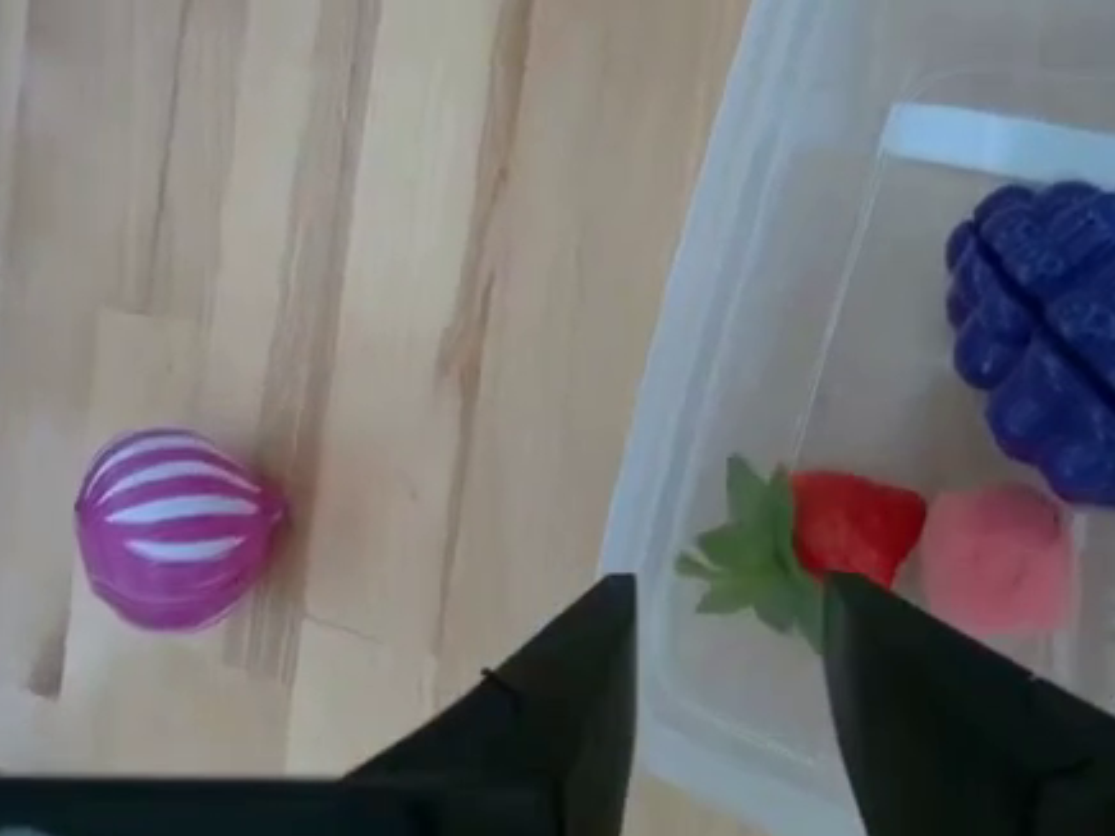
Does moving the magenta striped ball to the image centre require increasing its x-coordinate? Yes
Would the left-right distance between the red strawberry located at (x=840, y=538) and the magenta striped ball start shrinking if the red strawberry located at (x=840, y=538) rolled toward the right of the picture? No
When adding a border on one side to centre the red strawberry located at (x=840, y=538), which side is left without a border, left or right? Left
